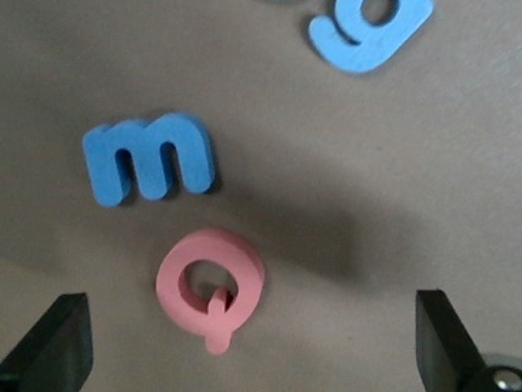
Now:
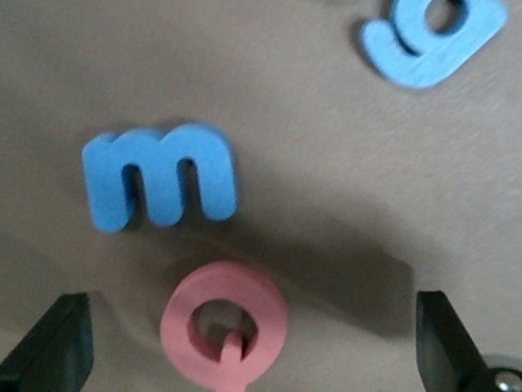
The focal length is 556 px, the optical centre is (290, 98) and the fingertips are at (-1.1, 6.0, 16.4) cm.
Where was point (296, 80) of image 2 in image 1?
[257, 71]
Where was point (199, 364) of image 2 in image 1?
[190, 315]
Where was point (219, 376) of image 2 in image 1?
[208, 326]
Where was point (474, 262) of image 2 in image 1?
[426, 222]
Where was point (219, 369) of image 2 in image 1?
[207, 320]
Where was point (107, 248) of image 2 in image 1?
[108, 218]
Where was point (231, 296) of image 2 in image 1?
[215, 258]
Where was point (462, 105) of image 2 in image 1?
[403, 85]
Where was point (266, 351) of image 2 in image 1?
[246, 303]
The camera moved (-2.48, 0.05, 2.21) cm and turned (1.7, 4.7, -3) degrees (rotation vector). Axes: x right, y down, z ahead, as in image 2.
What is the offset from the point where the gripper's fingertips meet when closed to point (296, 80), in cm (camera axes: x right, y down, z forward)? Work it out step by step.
Same point in image 1: (257, 71)
Lens distortion: small
With the camera's turn undone = (257, 71) rotated by (-1.7, -4.7, 3) degrees = (212, 84)
Disparity in x = 212 - 296 = -84 px
Pixels from centre = 212 - 290 = -78 px
Depth = (focal length · move right - pixels from centre · move ahead) / disparity = (556 · (-2.48) - (-78) · 2.21) / (-84) = (-1378.88 - (-172.38)) / (-84) = -1206.5 / (-84) = 14.4 cm
Right of the camera = (x - centre x) · depth / focal length = (296 - 290) · 14.4 / 556 = 0.2 cm
Down from the camera = (y - centre y) · depth / focal length = (80 - 98) · 14.4 / 556 = -0.5 cm
Offset = (right, down, depth) - fingertips = (0.2, -0.5, 14.4) - (-1.1, 6.0, 16.4) = (1.3, -6.5, -2.0) cm
Between the fingers? no
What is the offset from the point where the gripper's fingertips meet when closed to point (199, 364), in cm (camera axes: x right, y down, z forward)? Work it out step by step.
Same point in image 1: (190, 315)
Lens distortion: small
With the camera's turn undone = (190, 315) rotated by (-1.7, -4.7, 3) degrees = (128, 332)
Disparity in x = 128 - 199 = -71 px
Pixels from centre = 128 - 290 = -162 px
Depth = (focal length · move right - pixels from centre · move ahead) / disparity = (556 · (-2.48) - (-162) · 2.21) / (-71) = (-1378.88 - (-358.02)) / (-71) = -1020.86 / (-71) = 14.4 cm
Right of the camera = (x - centre x) · depth / focal length = (199 - 290) · 14.4 / 556 = -2.4 cm
Down from the camera = (y - centre y) · depth / focal length = (364 - 98) · 14.4 / 556 = 6.9 cm
Offset = (right, down, depth) - fingertips = (-2.4, 6.9, 14.4) - (-1.1, 6.0, 16.4) = (-1.3, 0.9, -2.0) cm
Between the fingers? yes
